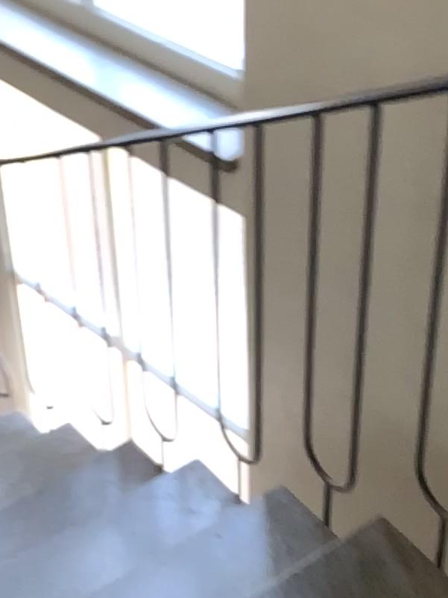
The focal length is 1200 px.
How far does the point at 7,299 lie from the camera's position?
12.1ft

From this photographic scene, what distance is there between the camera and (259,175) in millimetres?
2656

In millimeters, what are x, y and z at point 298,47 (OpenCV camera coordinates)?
(152, -512, 2403)

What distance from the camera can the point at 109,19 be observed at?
324 centimetres

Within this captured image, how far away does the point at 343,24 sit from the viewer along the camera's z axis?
2281 mm

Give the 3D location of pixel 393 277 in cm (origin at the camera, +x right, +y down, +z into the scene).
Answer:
(36, -5, 251)

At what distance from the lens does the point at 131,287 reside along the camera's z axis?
295 cm

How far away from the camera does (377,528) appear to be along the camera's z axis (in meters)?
2.29

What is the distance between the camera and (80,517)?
2735 millimetres

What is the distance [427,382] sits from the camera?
8.47 ft

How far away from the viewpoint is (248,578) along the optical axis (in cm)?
224
